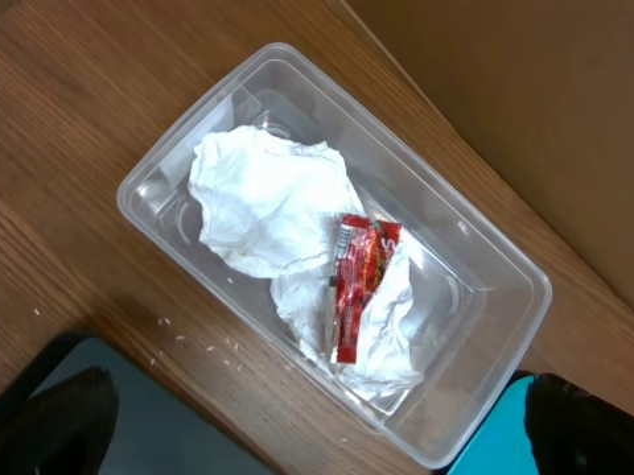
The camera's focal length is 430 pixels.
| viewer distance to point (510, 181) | 49.0 cm |
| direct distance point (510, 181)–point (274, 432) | 37.1 cm |
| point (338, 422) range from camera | 40.7 cm |
